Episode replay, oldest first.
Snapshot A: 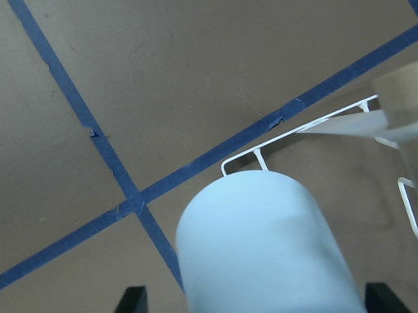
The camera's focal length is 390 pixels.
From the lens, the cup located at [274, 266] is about 5.1 inches away.
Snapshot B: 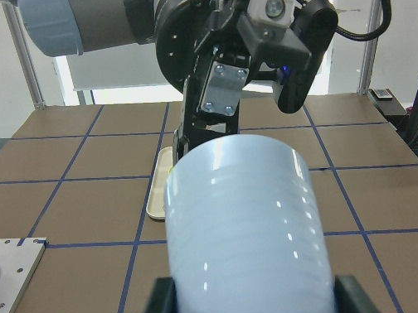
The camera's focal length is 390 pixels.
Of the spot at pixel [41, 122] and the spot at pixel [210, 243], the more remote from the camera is the spot at pixel [41, 122].
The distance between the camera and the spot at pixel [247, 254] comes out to 5.1 inches.
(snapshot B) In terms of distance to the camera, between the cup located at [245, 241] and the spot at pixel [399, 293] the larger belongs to the spot at pixel [399, 293].
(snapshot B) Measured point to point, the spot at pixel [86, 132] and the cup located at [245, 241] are 47.1 inches apart.
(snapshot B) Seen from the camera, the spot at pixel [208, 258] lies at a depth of 5.3 inches.
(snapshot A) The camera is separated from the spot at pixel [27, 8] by 11.0 inches.
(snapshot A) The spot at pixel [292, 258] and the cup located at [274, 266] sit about 0.3 inches from each other.
